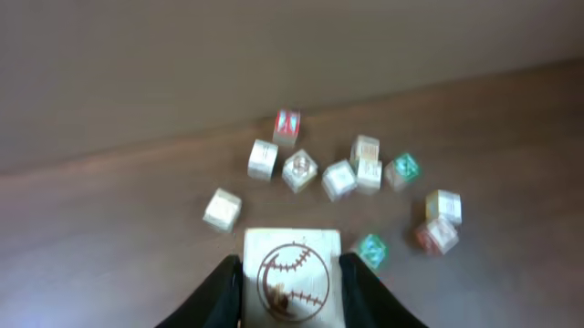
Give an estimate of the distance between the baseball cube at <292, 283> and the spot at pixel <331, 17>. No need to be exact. Close to 27 centimetres.
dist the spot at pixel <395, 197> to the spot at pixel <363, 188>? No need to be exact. Approximately 5 centimetres.
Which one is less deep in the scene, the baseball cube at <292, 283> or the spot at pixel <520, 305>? The baseball cube at <292, 283> is closest.
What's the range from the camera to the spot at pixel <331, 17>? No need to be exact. It's 29 centimetres away.
